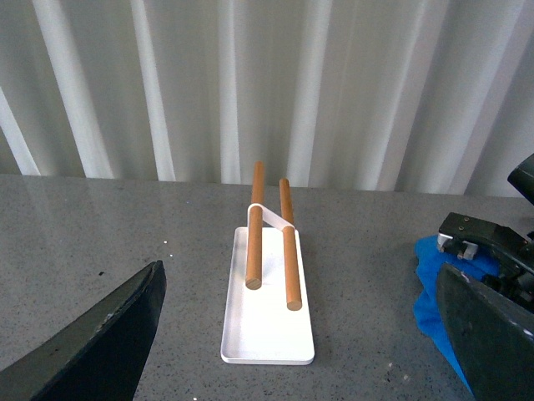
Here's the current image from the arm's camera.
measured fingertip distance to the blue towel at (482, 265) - 406 mm
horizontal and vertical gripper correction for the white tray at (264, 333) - 12 mm to the left, 263 mm down
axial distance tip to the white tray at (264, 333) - 192 mm
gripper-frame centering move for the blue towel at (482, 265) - 259 mm to the right, 199 mm down
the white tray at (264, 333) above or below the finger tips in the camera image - below
